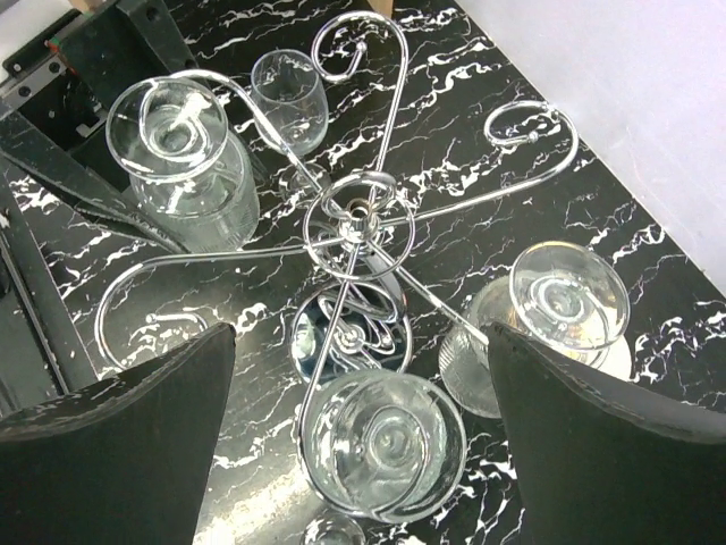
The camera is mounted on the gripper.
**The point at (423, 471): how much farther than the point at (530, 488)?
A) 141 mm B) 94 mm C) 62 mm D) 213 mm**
C

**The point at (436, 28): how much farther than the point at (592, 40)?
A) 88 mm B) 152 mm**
B

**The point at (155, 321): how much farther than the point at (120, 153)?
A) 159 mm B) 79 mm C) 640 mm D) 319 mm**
D

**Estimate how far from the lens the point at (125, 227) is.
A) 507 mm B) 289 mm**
B

